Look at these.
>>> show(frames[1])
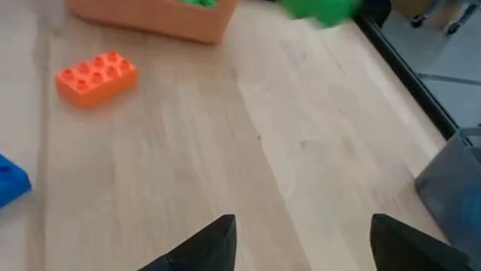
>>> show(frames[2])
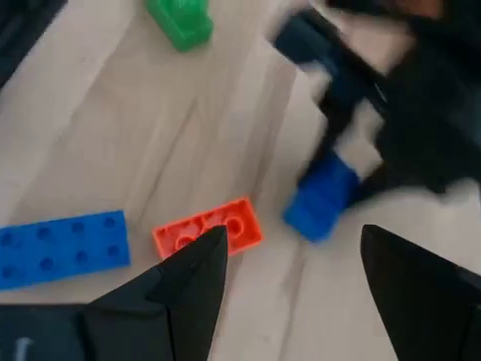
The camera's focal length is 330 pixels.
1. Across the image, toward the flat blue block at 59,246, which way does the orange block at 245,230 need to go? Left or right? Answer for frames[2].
left
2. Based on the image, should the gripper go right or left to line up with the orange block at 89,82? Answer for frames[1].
left
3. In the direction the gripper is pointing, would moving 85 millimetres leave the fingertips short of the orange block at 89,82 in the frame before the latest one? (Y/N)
Y
